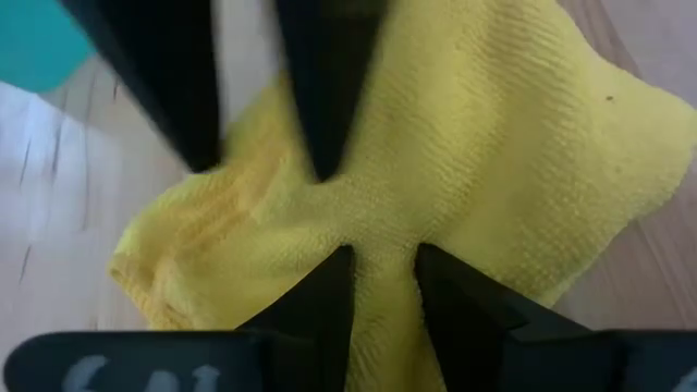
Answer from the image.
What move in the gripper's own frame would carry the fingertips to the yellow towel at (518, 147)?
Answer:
right: 1.4 inches, then up: 1.4 inches, then back: 0.1 inches
